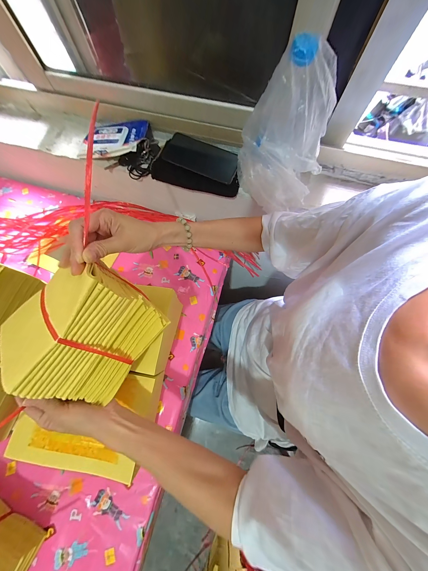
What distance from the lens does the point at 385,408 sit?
156mm

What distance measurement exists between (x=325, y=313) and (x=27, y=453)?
53.4cm

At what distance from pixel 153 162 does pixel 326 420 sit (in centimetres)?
53.7

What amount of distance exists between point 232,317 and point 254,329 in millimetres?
127

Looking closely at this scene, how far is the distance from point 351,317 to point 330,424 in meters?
0.110

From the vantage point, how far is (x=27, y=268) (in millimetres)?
550

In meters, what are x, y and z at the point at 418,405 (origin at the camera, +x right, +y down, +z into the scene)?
(0.146, 0.086, 0.143)

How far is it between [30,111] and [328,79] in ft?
2.328

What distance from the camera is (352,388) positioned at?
0.181 m

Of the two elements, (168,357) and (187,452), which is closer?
(187,452)

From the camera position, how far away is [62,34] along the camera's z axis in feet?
1.278

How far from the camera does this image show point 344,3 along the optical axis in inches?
9.55

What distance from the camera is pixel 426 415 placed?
13.9 cm

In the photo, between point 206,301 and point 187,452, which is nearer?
point 187,452

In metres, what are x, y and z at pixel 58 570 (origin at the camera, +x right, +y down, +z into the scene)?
(-0.275, 0.505, 0.354)

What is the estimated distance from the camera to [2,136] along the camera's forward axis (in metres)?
0.518

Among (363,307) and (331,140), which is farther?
(331,140)

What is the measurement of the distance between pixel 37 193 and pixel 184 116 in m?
0.535

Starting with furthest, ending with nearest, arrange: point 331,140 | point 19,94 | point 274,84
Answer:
point 19,94 → point 331,140 → point 274,84

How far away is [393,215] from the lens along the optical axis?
0.684 feet

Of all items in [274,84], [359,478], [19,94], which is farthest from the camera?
[19,94]

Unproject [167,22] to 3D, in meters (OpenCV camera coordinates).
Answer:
(-0.151, -0.862, 0.656)

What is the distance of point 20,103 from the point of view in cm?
51.4
